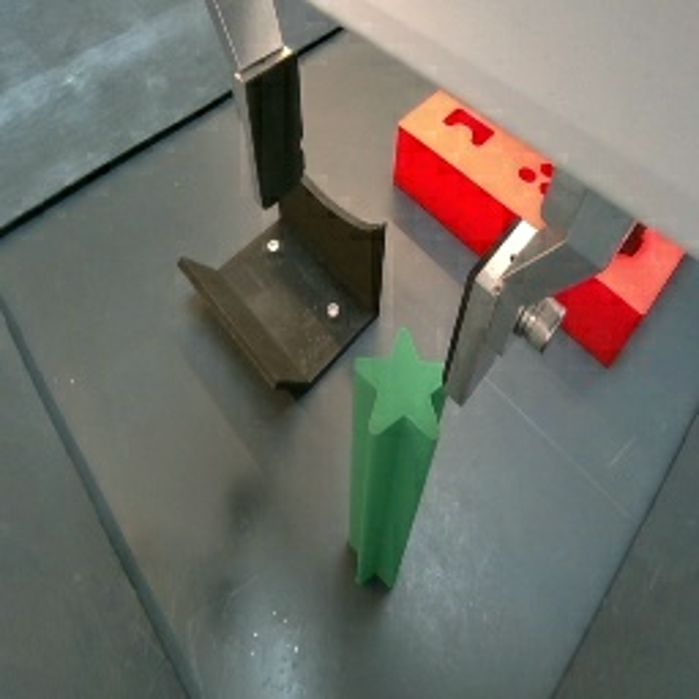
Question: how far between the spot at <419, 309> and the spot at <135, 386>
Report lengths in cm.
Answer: 22.8 centimetres.

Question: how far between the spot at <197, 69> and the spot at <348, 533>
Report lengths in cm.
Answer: 41.5 centimetres.

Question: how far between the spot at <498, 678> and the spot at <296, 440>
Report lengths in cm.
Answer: 16.4 centimetres.

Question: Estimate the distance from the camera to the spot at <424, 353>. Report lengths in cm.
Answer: 33.5 centimetres.

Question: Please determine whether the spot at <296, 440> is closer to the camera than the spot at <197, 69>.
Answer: Yes.

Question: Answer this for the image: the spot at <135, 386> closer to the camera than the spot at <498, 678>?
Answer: No.

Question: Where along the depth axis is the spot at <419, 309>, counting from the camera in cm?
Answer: 35.4 centimetres.

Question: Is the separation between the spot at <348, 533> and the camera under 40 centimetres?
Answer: Yes.

